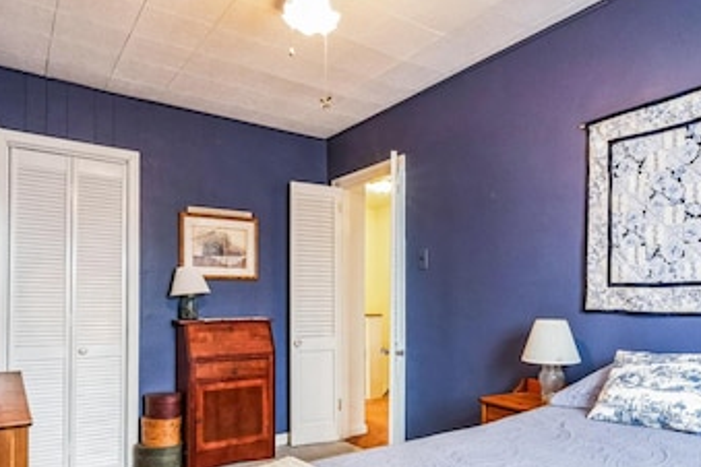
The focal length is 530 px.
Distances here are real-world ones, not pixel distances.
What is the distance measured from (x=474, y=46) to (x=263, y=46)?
4.03 feet

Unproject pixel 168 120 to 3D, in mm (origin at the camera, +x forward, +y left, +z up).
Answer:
(4257, 1331, 815)

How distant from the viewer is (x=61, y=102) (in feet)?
12.8

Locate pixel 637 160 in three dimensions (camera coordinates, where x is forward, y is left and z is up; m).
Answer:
(2.39, -1.35, 0.34)

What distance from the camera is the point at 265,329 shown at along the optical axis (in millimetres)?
4119

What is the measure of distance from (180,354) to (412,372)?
172cm

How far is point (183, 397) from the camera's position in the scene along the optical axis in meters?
3.82

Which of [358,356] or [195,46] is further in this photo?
[358,356]

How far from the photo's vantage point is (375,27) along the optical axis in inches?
118

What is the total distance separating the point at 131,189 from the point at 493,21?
8.90ft

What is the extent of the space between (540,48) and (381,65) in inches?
38.4

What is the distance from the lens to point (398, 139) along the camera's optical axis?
161 inches

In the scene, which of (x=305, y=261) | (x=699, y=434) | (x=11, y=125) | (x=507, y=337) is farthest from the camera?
(x=305, y=261)

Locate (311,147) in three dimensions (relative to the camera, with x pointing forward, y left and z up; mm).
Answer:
(4887, 315, 735)

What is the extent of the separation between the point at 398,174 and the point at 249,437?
220 cm

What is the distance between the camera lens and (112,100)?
13.4 feet

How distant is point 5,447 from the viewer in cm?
185

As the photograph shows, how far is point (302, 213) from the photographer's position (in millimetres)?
4565

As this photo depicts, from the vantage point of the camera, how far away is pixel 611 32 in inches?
103

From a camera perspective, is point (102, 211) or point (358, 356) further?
point (358, 356)

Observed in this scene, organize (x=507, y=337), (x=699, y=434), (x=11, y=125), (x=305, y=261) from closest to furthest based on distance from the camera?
(x=699, y=434)
(x=507, y=337)
(x=11, y=125)
(x=305, y=261)

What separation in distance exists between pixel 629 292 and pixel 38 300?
361 centimetres

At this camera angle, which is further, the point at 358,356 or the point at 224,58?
the point at 358,356
